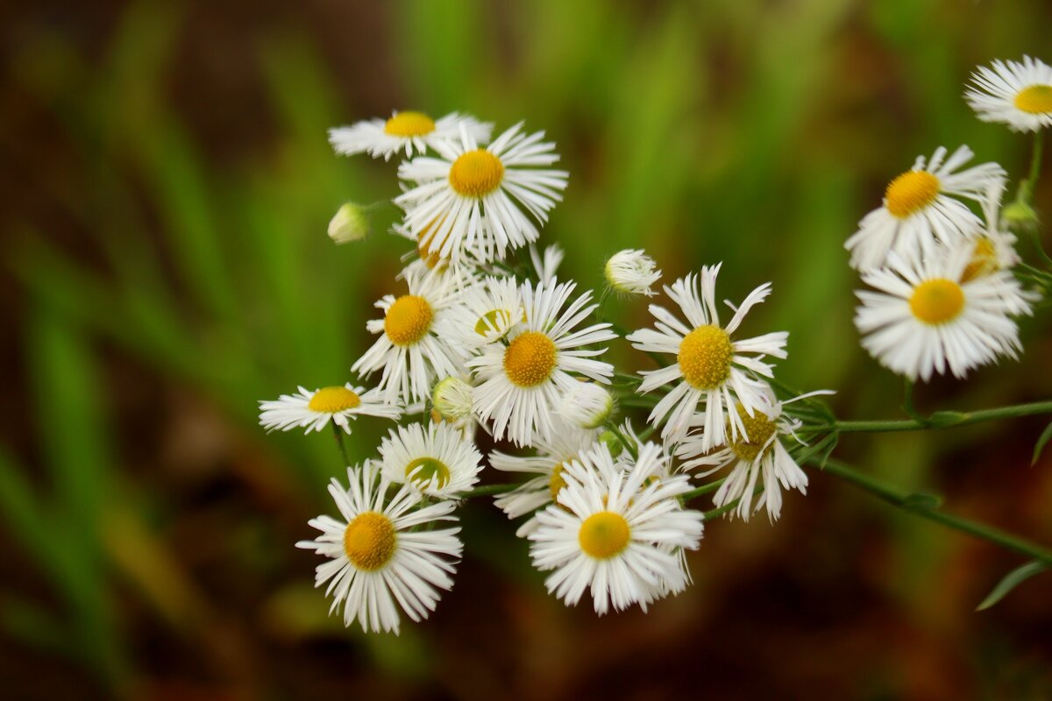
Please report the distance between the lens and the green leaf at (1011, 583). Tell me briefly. Around 15.6 cm.
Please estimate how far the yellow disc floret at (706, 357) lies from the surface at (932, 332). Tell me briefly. Just about 2.3 cm.
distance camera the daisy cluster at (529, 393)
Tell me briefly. 14.6 cm, roughly.
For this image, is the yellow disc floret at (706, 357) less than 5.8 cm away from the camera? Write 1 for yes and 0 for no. 0
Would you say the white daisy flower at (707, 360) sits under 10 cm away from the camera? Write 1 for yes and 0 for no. 0
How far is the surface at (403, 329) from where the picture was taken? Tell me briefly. Close to 15.2 cm.
